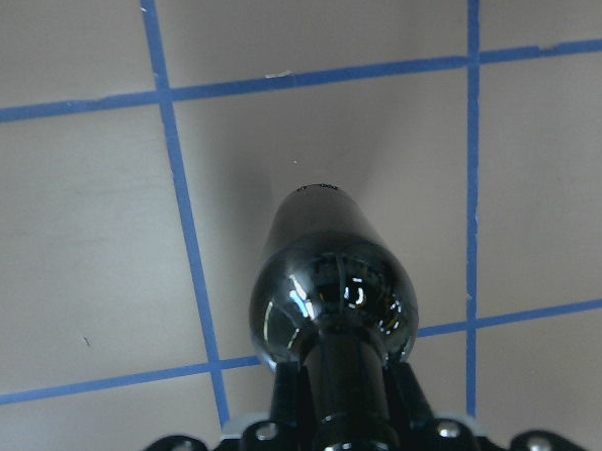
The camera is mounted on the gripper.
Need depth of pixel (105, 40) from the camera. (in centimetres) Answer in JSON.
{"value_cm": 33.6}
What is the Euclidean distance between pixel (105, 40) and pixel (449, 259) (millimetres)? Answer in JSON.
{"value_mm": 327}
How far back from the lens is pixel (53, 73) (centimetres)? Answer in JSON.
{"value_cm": 33.9}
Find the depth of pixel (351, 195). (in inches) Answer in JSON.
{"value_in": 15.2}
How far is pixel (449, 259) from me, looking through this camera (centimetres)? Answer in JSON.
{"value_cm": 41.6}
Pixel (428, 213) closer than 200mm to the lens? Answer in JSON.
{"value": false}
